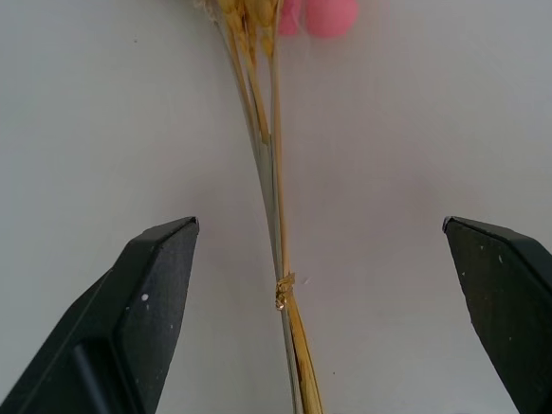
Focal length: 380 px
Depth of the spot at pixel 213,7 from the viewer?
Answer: ~134 mm.
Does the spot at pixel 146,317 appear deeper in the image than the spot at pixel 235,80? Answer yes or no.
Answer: No.
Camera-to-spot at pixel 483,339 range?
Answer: ~86 mm.
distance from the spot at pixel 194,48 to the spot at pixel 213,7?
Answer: ~16 mm.
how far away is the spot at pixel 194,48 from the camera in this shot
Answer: ~139 mm.
